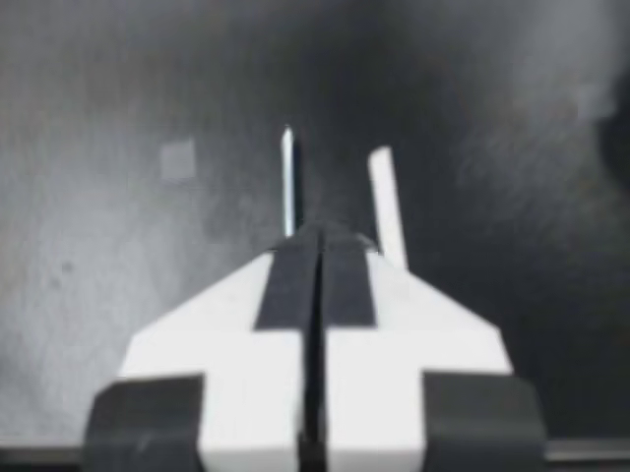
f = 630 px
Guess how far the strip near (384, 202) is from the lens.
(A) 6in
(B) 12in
B
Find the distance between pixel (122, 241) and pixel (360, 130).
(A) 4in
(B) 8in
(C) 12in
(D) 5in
D
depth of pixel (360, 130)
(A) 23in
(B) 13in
B
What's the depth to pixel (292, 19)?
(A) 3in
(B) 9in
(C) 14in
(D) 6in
C
